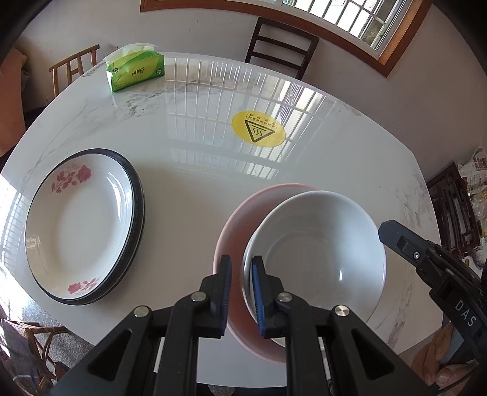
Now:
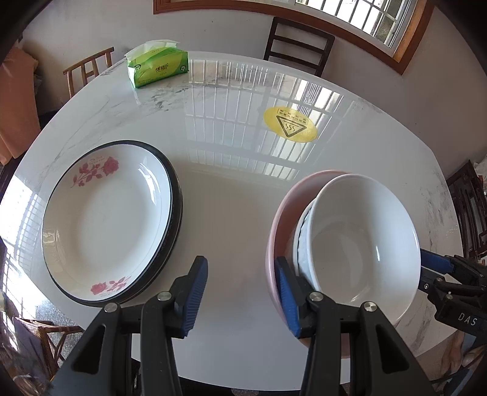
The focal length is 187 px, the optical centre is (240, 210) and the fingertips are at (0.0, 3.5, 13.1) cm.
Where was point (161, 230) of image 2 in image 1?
[125, 235]
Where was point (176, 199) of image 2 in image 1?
[139, 207]
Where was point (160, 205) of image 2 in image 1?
[125, 212]
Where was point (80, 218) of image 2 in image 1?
[58, 223]
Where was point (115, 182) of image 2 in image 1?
[88, 190]
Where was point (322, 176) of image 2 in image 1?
[282, 189]
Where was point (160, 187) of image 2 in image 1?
[125, 195]
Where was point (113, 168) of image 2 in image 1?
[86, 176]
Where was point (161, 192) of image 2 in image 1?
[126, 200]
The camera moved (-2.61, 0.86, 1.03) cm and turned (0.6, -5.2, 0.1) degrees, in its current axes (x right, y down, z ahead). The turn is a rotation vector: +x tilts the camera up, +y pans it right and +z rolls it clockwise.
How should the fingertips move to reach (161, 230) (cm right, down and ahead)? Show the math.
Same point in image 1: (125, 235)
Lens distortion: too large to triangulate
Estimated depth ~ 14.3 cm
Right of the camera ~ -6.4 cm
Down from the camera ~ 1.6 cm
Offset = (right, down, depth) - fingertips = (-6.4, 1.6, 14.3) - (0.0, 3.5, 13.1) = (-6.4, -1.9, 1.2) cm
Between the fingers? no
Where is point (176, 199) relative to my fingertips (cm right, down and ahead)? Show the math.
Same point in image 1: (139, 207)
Lens distortion: too large to triangulate
Estimated depth ~ 16.2 cm
Right of the camera ~ -5.7 cm
Down from the camera ~ -1.0 cm
Offset = (right, down, depth) - fingertips = (-5.7, -1.0, 16.2) - (0.0, 3.5, 13.1) = (-5.7, -4.5, 3.1) cm
Between the fingers? no
